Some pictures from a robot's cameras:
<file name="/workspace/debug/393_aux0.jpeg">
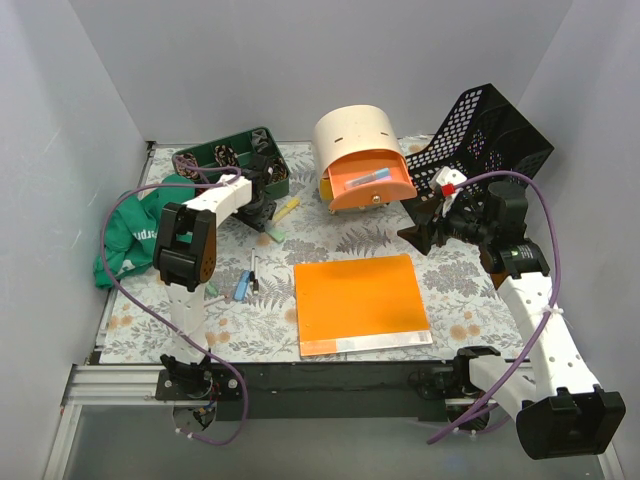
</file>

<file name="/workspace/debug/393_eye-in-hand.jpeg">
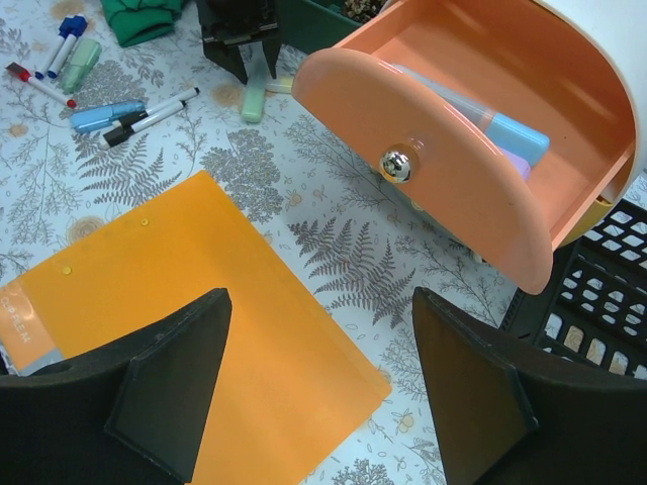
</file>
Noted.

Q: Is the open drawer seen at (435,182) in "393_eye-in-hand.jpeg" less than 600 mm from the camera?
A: Yep.
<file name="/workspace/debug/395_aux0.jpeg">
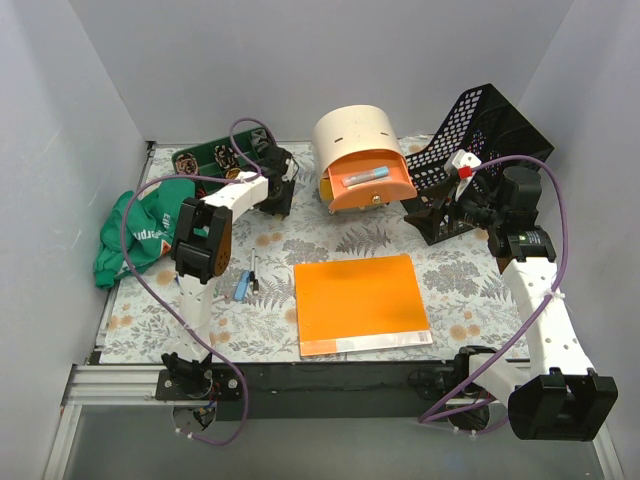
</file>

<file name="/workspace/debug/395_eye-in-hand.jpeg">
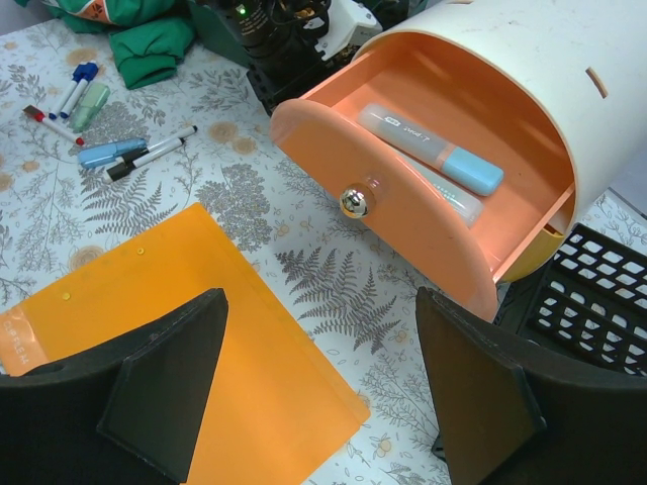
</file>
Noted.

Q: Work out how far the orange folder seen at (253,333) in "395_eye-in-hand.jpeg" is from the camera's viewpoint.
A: 413 mm or so.
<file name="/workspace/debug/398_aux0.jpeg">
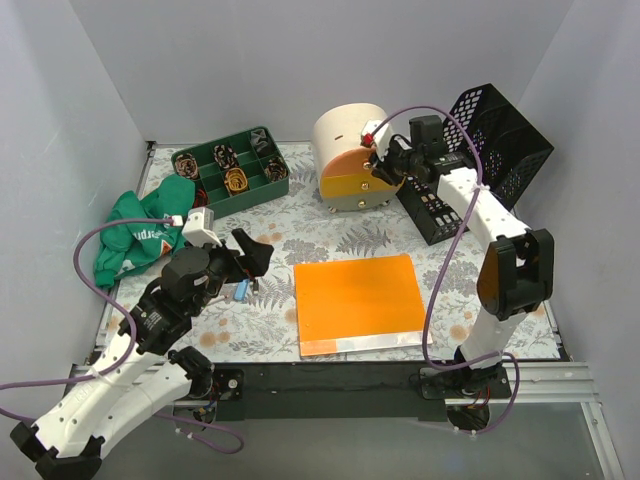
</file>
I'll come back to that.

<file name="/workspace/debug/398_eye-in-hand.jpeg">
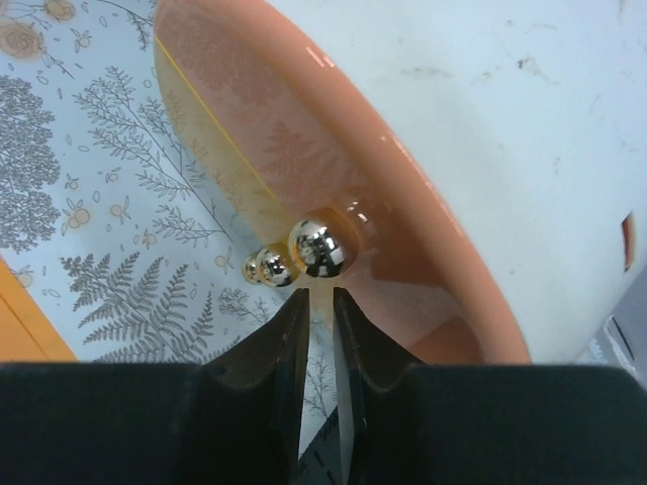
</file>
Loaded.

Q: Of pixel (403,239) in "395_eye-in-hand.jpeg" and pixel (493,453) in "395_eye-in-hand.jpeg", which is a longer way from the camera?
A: pixel (403,239) in "395_eye-in-hand.jpeg"
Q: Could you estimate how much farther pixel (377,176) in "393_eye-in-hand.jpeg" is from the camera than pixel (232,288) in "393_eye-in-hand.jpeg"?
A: Depth difference is 70 mm.
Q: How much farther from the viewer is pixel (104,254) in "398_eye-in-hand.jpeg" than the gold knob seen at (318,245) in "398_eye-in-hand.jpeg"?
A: About 182 mm.
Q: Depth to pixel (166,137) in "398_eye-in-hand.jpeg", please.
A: Depth: 321 mm.
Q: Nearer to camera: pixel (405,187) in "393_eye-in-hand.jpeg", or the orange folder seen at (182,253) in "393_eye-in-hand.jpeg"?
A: That would be pixel (405,187) in "393_eye-in-hand.jpeg".
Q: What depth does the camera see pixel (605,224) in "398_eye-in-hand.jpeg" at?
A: Depth: 106 mm.
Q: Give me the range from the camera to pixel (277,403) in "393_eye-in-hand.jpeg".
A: Pixel (277,403) in "393_eye-in-hand.jpeg" sits about 360 mm away.
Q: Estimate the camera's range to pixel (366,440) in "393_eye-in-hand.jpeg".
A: I'd say 355 mm.
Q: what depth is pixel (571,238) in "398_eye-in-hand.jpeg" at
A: Estimated at 101 mm.
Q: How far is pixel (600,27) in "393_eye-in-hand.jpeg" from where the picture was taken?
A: I'd estimate 216 mm.
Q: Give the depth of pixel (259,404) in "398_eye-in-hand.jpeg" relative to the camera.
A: It's roughly 45 mm from the lens.
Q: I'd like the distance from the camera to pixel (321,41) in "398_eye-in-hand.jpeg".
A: Close to 94 mm.
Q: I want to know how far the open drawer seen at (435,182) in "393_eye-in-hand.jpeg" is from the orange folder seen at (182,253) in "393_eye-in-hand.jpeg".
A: It comes to 280 mm.
